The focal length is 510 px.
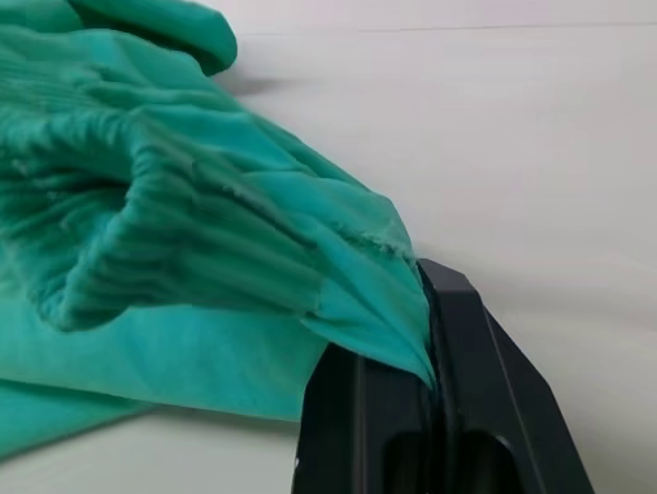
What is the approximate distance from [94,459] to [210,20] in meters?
0.18

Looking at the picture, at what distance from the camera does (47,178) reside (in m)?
0.07

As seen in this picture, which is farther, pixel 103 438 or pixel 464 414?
pixel 103 438

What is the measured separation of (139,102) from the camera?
0.12 metres

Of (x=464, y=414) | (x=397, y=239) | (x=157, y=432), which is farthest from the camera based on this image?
(x=157, y=432)

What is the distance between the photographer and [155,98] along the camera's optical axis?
0.13 meters

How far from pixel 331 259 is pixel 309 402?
0.02 metres

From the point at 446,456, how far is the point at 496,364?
0.01 meters

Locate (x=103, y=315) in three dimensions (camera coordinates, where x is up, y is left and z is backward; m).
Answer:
(-0.009, 0.028, -0.066)

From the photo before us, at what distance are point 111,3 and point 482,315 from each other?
196mm

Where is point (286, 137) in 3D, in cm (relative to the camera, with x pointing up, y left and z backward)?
(2.7, 1.0, -12.4)

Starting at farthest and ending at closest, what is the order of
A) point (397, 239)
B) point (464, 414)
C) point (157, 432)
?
1. point (157, 432)
2. point (397, 239)
3. point (464, 414)

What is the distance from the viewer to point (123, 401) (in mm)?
155

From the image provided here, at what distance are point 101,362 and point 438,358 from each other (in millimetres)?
118

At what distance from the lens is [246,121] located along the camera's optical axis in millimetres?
115

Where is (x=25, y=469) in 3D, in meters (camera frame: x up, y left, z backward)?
(-0.068, 0.092, -0.161)

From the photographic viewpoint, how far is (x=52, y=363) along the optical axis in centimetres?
16.0

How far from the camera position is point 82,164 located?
0.222 ft

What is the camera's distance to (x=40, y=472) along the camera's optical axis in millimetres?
159

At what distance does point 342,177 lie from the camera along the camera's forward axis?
0.396 feet

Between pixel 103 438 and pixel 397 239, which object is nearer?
pixel 397 239

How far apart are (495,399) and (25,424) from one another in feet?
0.52
